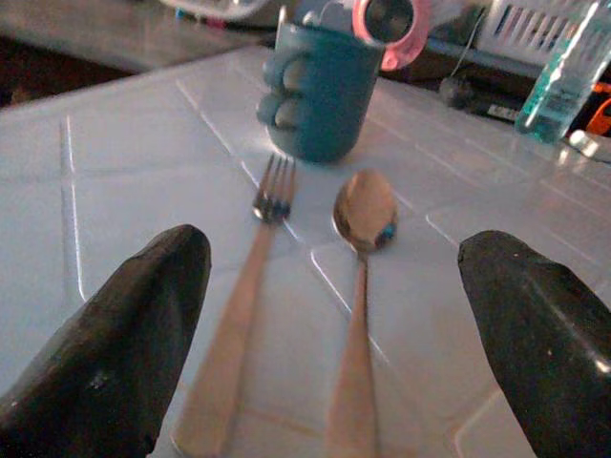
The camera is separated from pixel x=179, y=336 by 7.8 cm.
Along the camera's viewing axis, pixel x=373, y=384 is 13.1 cm out.
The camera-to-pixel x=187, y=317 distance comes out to 8.2 cm.
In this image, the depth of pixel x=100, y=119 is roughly 26.3 cm.
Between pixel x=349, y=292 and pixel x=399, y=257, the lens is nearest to pixel x=349, y=292.
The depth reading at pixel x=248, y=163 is 25.6 cm.
